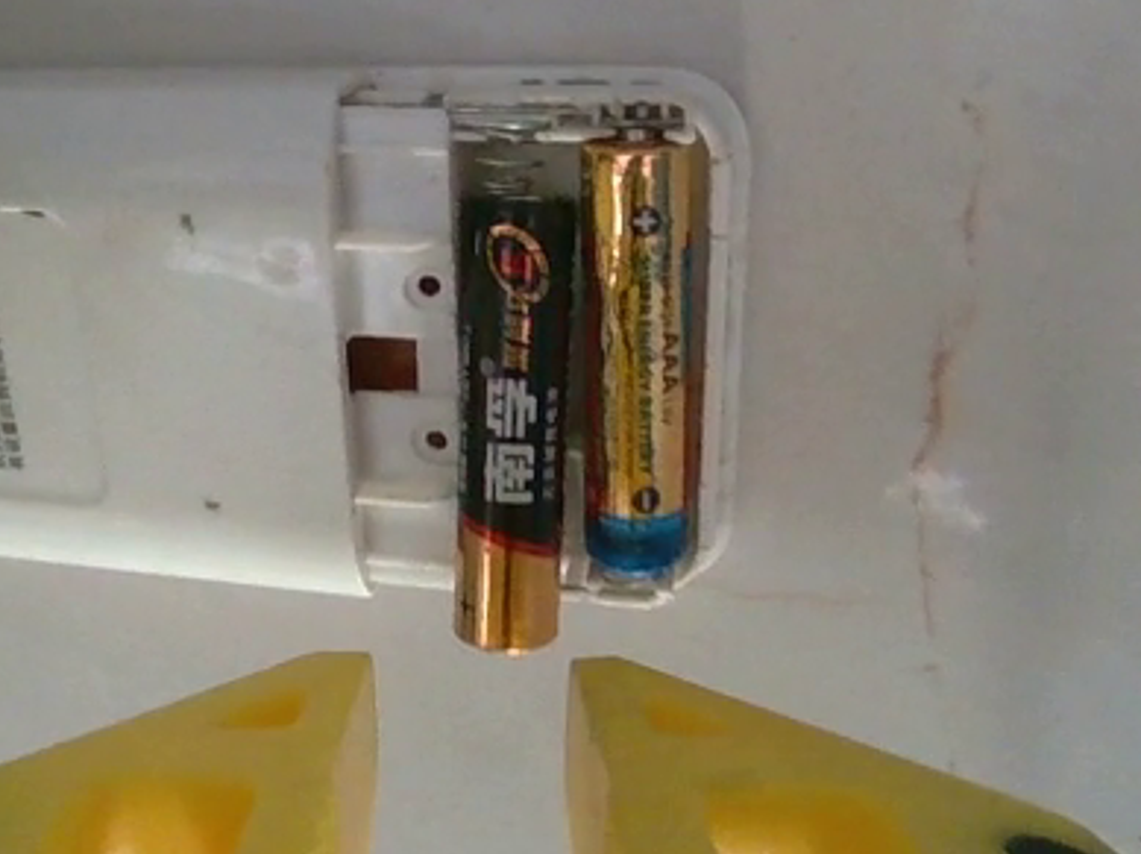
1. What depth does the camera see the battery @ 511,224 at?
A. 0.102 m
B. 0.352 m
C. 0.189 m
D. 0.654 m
A
